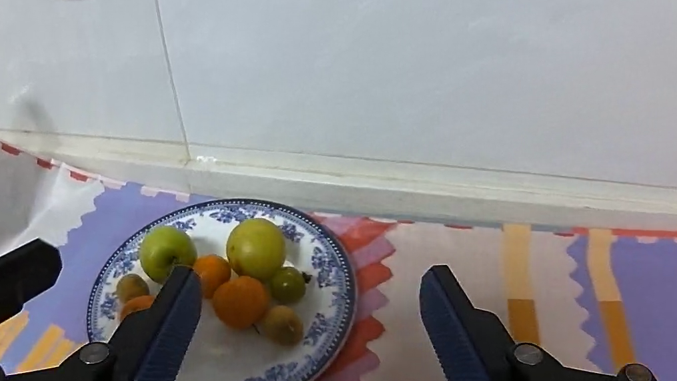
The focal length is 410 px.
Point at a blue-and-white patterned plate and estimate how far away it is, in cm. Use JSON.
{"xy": [232, 371], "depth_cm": 25.3}
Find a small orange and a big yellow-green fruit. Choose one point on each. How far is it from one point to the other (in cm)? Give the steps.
Small orange: pixel (239, 301), depth ≈ 27.2 cm
Big yellow-green fruit: pixel (255, 244), depth ≈ 30.3 cm
Offset across the image ≈ 3.6 cm
Depth offset = 30.3 − 27.2 = 3.1 cm
Straight-line distance = √(offset across the image² + depth offset²) = √(3.6² + 3.1²) = 4.8 cm
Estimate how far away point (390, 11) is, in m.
0.282
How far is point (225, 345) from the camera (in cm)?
27.2
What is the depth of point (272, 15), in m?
0.306
